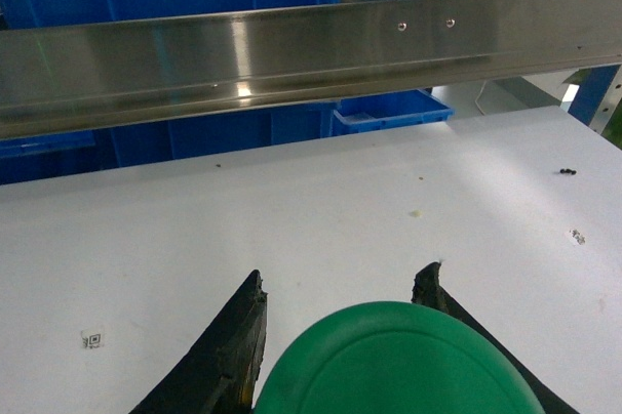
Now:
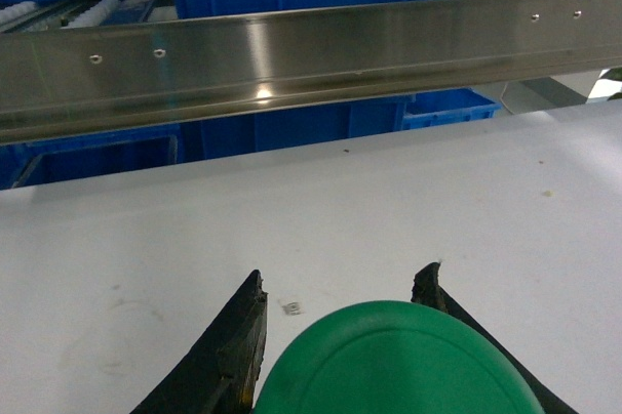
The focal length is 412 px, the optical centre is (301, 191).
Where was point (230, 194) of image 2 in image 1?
[80, 209]
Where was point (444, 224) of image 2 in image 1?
[291, 244]
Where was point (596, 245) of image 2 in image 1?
[447, 268]
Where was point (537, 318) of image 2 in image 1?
hidden
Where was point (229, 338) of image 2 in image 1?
on the gripper
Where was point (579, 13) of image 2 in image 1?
[450, 21]
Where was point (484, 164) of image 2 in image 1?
[361, 178]
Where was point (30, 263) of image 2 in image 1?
out of view
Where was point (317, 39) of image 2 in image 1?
[146, 51]
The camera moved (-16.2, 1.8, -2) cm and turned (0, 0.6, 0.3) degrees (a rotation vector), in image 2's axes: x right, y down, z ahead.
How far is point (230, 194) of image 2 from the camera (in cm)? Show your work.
Same point in image 1: (80, 209)
Lens distortion: small
With the camera's turn undone = (80, 209) rotated by (0, -0.6, -0.3) degrees = (75, 210)
Shift in x = 75 − 230 = -155 px
Pixels from centre = 75 − 301 = -226 px
Depth = (focal length × move right − pixels from centre × move ahead) ÷ shift = (412 × (-16.2) − (-226) × (-2)) ÷ (-155) = (-6674.4 − 452) ÷ (-155) = -7126.4 ÷ (-155) = 46.0 cm
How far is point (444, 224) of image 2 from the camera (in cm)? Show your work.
Same point in image 1: (291, 244)
Lens distortion: small
With the camera's turn undone = (291, 244) rotated by (0, -0.6, -0.3) degrees = (287, 244)
Shift in x = 287 − 444 = -157 px
Pixels from centre = 287 − 301 = -14 px
Depth = (focal length × move right − pixels from centre × move ahead) ÷ shift = (412 × (-16.2) − (-14) × (-2)) ÷ (-157) = (-6674.4 − 28) ÷ (-157) = -6702.4 ÷ (-157) = 42.7 cm
